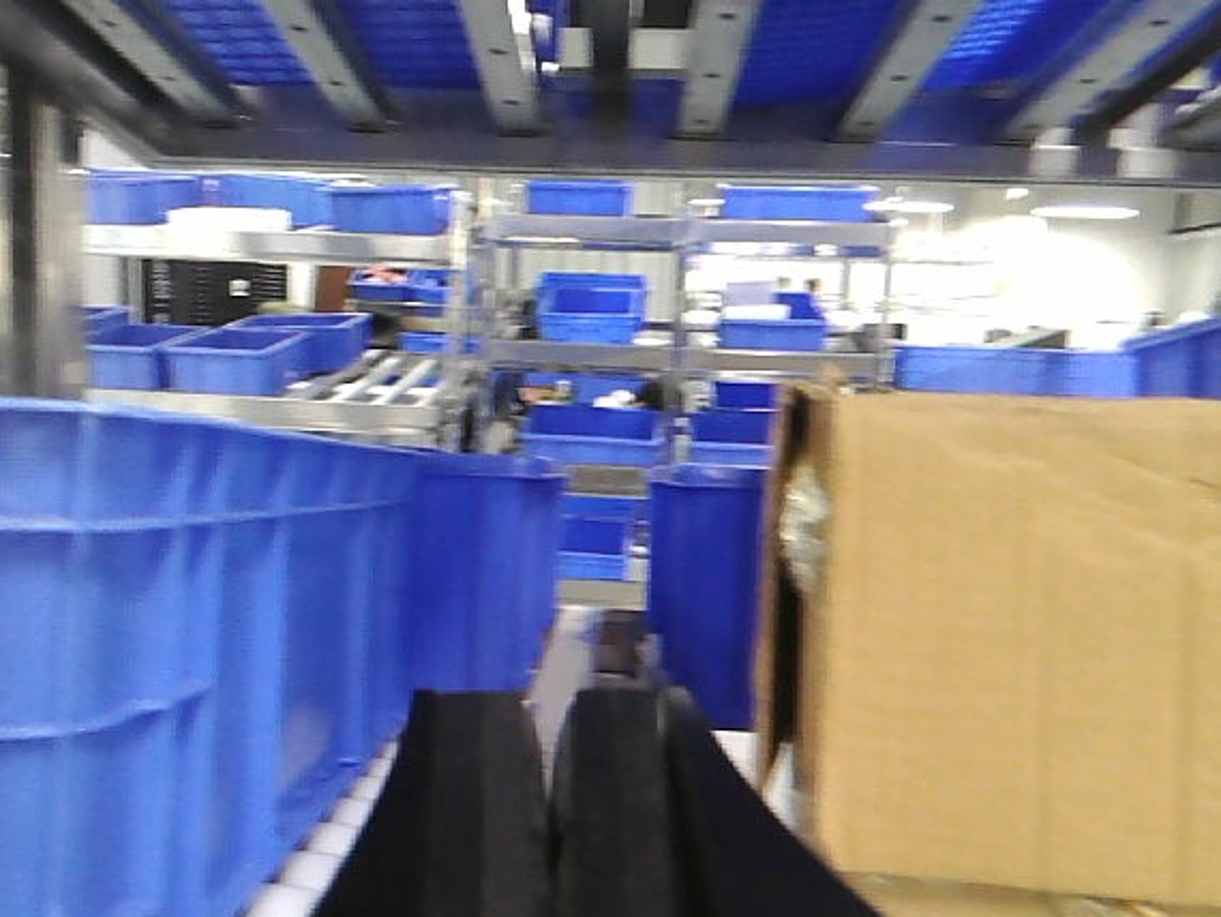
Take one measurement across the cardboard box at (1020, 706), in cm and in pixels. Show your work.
Physical size ≈ 16.0 cm
Endpoints: (1016, 888), (1028, 399)
Size in pixels = √((1028 − 1016)² + (888 − 399)²) = 489 px
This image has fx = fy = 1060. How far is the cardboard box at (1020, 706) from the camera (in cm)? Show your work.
Depth = focal length × physical size / size in pixels = 1060 × 16.0 / 489 = 34.7 cm
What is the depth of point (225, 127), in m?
1.06
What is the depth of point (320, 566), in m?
0.47
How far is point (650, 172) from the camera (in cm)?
101.4
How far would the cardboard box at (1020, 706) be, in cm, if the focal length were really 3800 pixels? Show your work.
Depth = focal length × physical size / size in pixels = 3800 × 16.0 / 489 = 124.3 cm
